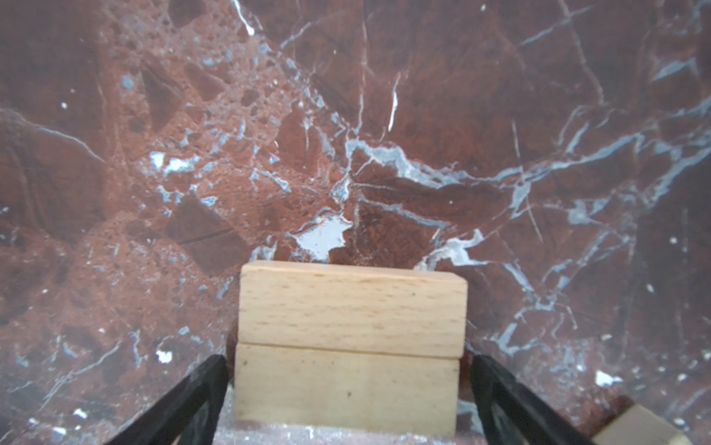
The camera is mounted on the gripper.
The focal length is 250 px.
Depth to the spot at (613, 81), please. 3.7 in.
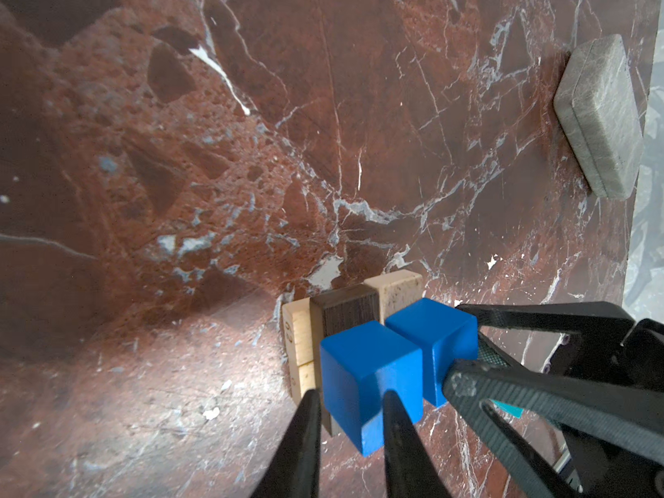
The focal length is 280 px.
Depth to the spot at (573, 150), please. 10.7 in.
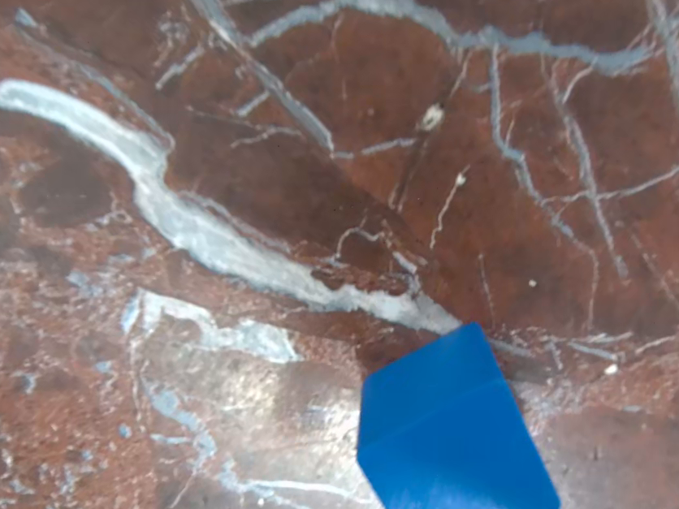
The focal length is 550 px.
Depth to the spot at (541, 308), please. 4.6 in.
